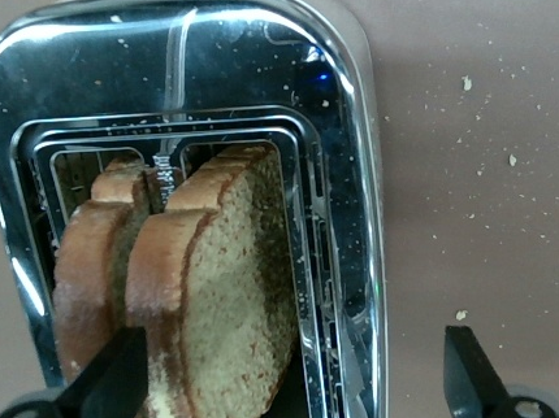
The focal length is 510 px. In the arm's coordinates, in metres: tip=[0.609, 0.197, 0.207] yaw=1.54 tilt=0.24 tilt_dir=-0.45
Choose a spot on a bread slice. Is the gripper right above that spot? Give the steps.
Bread slice: at (211, 283)
Where the gripper would land: (310, 281)
Gap right in the picture: about -0.029 m
Gap up in the picture: about 0.014 m
Picture right, in the arm's axes = (cos(yaw), sin(yaw)) = (cos(1.54), sin(1.54)) = (0.031, 1.000)
Picture up, in the arm's axes = (-sin(yaw), cos(yaw)) = (-1.000, 0.031)
Move = gap right * picture right + gap up * picture up = -0.029 * (0.031, 1.000) + 0.014 * (-1.000, 0.031) = (-0.015, -0.029) m
Target = tip + move = (0.609, 0.197) + (-0.015, -0.029) = (0.594, 0.168) m
Length of the move = sqrt((-0.015)^2 + (-0.029)^2) = 0.033 m
Lined up (within 0.02 m)? 0.033 >= 0.02, so no
